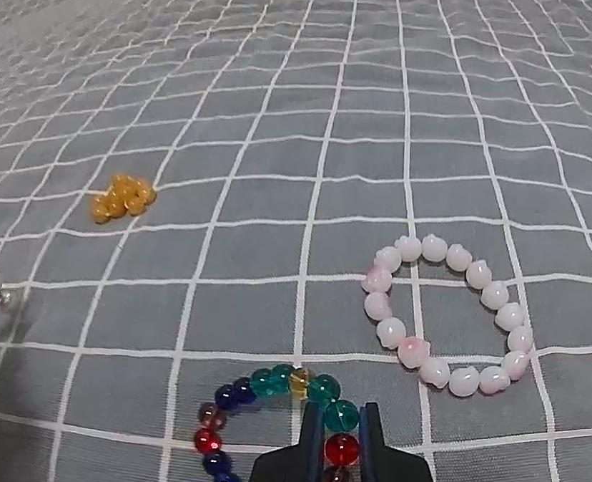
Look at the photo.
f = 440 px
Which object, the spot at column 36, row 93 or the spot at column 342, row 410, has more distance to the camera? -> spot at column 36, row 93
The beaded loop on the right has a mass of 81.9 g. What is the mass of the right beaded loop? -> 81.9 g
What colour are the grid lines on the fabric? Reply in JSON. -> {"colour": "white"}
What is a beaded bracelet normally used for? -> Wearing on the wrist as jewellery
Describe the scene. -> A grey fabric with a white grid pattern fills the view, with a pale pink and white beaded loop on the right and a multicoloured beaded loop at the bottom. A small clump of shiny yellow-orange pieces sits at the upper left. Dark gripper fingers reach in from the bottom edge over the multicoloured beads.
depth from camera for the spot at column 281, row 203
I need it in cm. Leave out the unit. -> 23.2
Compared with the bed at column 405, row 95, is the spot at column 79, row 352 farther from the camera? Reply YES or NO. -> NO
